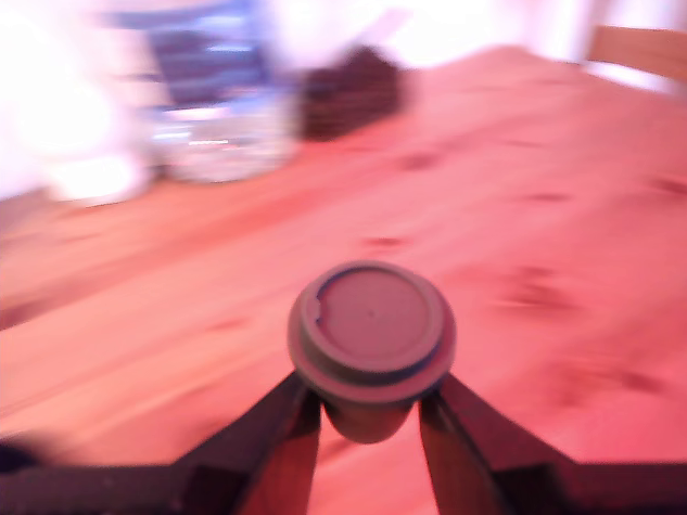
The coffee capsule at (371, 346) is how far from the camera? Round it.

9 cm

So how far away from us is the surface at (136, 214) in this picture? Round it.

52 cm

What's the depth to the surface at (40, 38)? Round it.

44 cm

